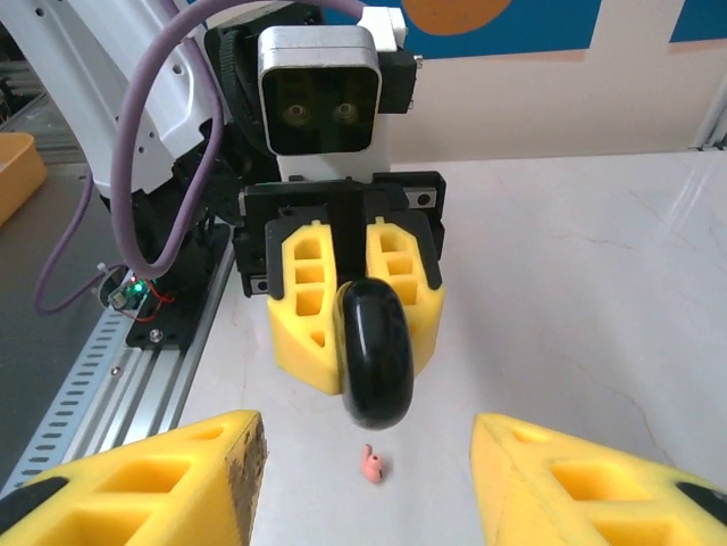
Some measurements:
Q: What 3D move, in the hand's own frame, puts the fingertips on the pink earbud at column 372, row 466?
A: right: 0.5 cm, down: 22.3 cm and forward: 17.7 cm
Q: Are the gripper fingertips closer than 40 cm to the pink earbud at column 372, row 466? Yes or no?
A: yes
